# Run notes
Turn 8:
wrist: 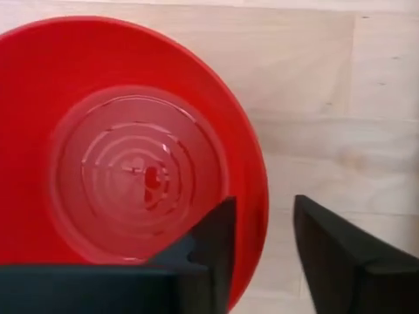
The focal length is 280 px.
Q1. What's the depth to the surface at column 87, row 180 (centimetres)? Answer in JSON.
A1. {"estimate_cm": 13.8}

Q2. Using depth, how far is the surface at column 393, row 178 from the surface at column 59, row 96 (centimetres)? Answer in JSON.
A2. {"estimate_cm": 15.1}

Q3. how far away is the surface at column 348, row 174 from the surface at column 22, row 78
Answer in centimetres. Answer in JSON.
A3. {"estimate_cm": 13.9}

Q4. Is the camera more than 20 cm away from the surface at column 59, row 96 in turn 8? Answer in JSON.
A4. {"estimate": false}

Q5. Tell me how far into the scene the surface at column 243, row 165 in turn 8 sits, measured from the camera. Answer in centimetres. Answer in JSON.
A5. {"estimate_cm": 11.8}

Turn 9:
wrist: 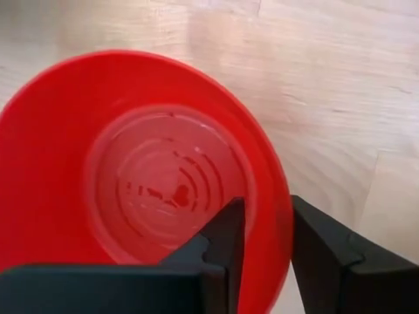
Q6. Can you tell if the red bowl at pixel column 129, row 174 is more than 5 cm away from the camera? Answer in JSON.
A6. {"estimate": true}

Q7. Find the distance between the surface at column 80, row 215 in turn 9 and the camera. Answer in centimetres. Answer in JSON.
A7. {"estimate_cm": 13.0}

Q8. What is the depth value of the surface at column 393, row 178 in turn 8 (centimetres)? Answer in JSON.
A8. {"estimate_cm": 12.4}

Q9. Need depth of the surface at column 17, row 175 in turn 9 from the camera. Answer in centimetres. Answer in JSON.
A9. {"estimate_cm": 11.5}

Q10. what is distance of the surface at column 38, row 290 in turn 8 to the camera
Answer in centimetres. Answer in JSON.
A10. {"estimate_cm": 3.8}

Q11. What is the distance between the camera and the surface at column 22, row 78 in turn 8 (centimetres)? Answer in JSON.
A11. {"estimate_cm": 10.7}

